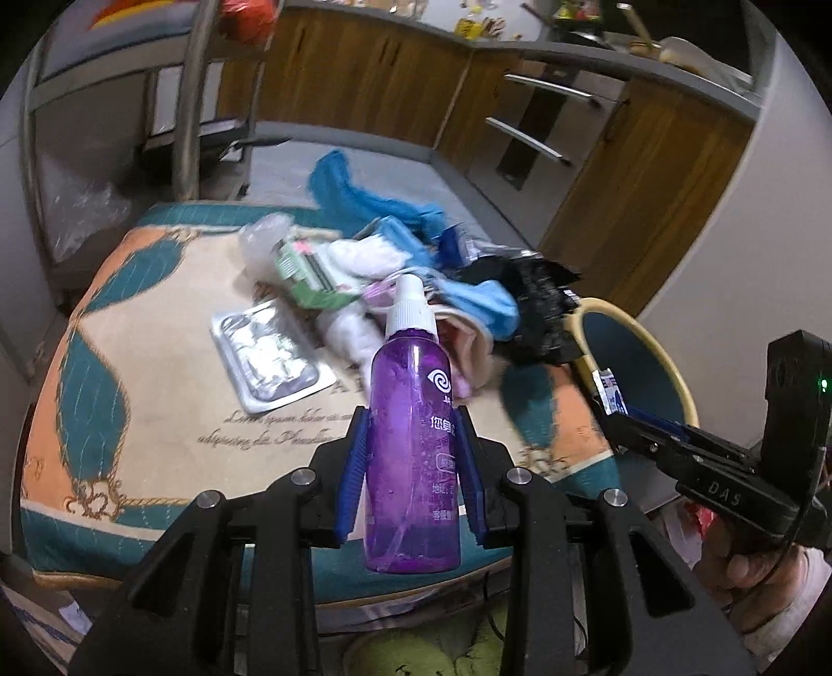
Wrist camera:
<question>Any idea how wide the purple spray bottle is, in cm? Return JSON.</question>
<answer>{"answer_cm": 2.8}</answer>
